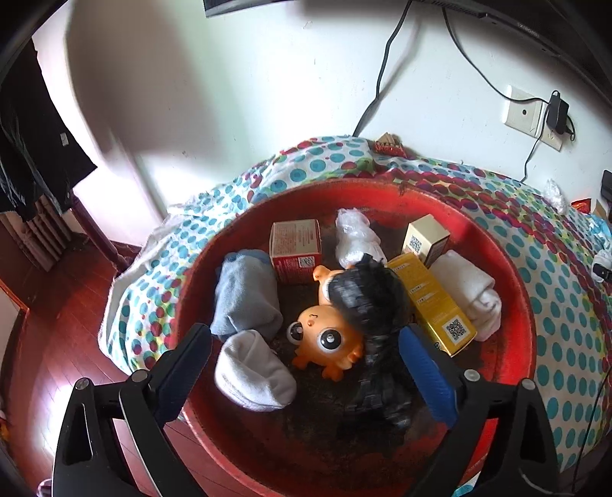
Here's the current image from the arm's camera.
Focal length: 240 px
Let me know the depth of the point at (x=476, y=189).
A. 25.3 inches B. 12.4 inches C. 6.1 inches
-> B.
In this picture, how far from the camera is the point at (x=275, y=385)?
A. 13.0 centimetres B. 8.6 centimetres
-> A.
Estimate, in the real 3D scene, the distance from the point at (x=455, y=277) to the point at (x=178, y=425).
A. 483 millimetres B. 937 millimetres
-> B.
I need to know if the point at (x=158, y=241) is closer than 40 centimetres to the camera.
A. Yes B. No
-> B.
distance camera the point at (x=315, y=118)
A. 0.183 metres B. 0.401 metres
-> B.
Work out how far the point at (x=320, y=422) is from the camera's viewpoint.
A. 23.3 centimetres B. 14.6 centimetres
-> B.
